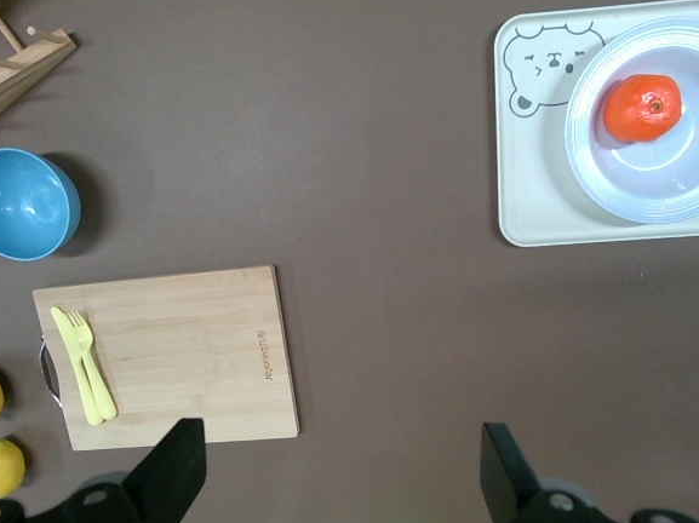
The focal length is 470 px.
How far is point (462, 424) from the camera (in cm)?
63.4
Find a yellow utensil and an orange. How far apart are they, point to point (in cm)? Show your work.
Yellow utensil: at (63, 326), depth ≈ 62.1 cm
Orange: at (642, 108), depth ≈ 50.3 cm
Difference in the image plane ≈ 74.7 cm
Depth difference = 62.1 − 50.3 = 11.8 cm
Straight-line distance = √(difference in the image plane² + depth difference²) = √(74.7² + 11.8²) = 75.6 cm
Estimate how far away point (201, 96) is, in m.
0.573
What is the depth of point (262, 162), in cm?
58.5
